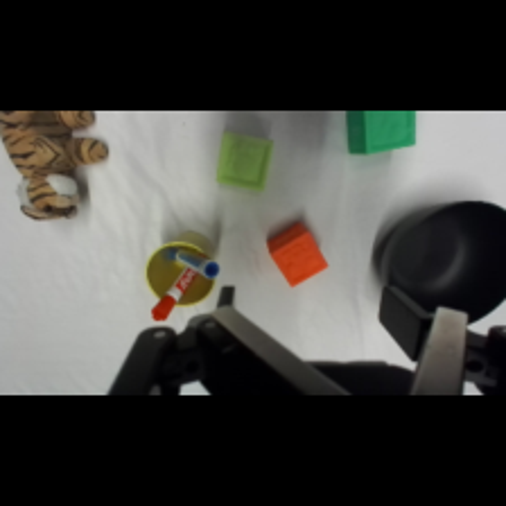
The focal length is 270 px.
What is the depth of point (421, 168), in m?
0.36
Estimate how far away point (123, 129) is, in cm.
33.0
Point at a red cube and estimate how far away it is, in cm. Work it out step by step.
Location: (297, 251)
Edge pixels: (277, 263), (314, 242)
Span in pixels = √((314 − 277)² + (263 − 242)²) = 43 px
Actual span ≈ 5.4 cm
Distance = focal length × actual span ÷ span in pixels = 270 × 5.4 ÷ 43 = 33.9 cm
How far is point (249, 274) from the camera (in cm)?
40.4
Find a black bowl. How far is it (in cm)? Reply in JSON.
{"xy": [446, 263], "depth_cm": 40.5}
